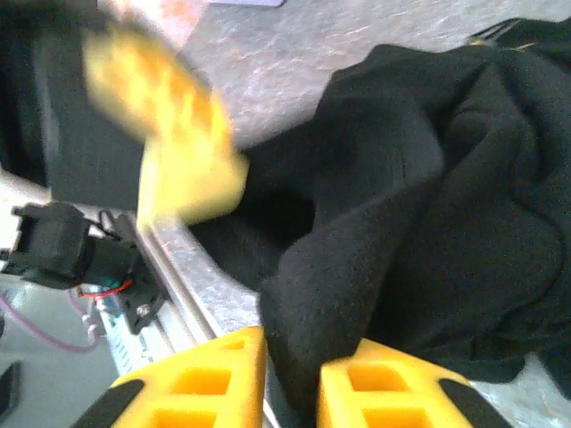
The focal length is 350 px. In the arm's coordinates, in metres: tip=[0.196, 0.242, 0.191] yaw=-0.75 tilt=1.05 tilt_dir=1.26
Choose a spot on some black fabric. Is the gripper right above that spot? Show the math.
Black fabric: at (401, 220)
Going straight down, the gripper lands at: (456, 362)
Error right in the picture ≈ 0.034 m (measured parallel to the ground, though from here the point appears left of the landing spot)
Error up in the picture ≈ 0.026 m
Picture right, in the arm's axes = (cos(yaw), sin(yaw)) = (cos(-0.75), sin(-0.75)) = (0.732, -0.682)
Picture up, in the arm's axes = (-sin(yaw), cos(yaw)) = (0.682, 0.732)
Move = error right · picture right + error up · picture up = 0.034 · (0.732, -0.682) + 0.026 · (0.682, 0.732) = (0.043, -0.004) m
New position = tip + move = (0.196, 0.242) + (0.043, -0.004) = (0.239, 0.238) m
Length of the move = √(0.043² + (-0.004)²) = 0.043 m
Lined up (within 0.02 m)? 0.043 ≥ 0.02, so no
